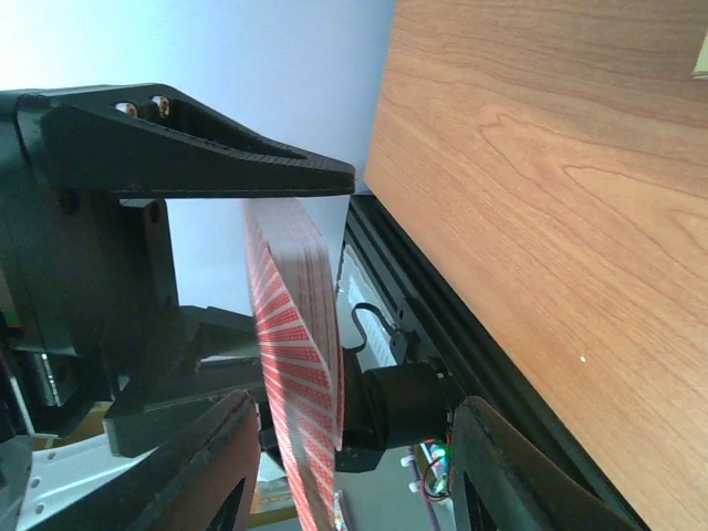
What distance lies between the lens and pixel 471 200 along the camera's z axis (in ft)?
1.029

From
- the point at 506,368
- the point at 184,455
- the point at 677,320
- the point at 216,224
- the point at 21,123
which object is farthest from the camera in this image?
the point at 216,224

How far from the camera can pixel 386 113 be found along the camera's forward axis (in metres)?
0.446

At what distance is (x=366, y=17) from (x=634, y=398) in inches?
17.40

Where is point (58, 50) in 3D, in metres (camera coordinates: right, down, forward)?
(-0.284, -0.206, 0.411)

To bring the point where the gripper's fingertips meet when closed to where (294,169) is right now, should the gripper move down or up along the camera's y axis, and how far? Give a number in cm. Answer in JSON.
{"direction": "up", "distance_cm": 5.9}

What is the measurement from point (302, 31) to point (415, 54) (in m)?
0.145

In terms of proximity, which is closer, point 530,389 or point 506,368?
point 530,389

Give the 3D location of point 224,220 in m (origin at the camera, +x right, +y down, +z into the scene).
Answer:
(-0.169, -0.057, 0.562)

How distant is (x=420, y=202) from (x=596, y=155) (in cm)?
18.3

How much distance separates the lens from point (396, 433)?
1.038ft

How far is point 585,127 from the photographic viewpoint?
21.8 centimetres

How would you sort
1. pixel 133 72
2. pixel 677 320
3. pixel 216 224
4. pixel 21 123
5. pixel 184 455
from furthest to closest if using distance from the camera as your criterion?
1. pixel 216 224
2. pixel 133 72
3. pixel 677 320
4. pixel 21 123
5. pixel 184 455

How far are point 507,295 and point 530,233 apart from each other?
4.5 centimetres

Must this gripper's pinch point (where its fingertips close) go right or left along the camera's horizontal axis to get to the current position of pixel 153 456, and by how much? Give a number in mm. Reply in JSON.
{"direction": "left", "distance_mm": 30}

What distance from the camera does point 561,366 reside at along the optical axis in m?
0.239

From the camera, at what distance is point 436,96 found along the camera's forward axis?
0.354 meters

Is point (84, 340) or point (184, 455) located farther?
point (84, 340)

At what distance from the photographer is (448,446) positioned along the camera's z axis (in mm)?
339

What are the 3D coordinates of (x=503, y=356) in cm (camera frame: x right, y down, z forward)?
(10.4, 6.4, 30.0)

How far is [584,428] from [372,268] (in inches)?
12.46

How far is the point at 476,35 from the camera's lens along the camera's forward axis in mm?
301

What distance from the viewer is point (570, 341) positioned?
0.764 feet

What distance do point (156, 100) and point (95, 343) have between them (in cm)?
7.5

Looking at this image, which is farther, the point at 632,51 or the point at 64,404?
the point at 632,51

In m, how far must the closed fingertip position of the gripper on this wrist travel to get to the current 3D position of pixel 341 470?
0.243

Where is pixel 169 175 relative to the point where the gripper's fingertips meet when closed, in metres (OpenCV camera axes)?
(-0.047, -0.056, 0.011)
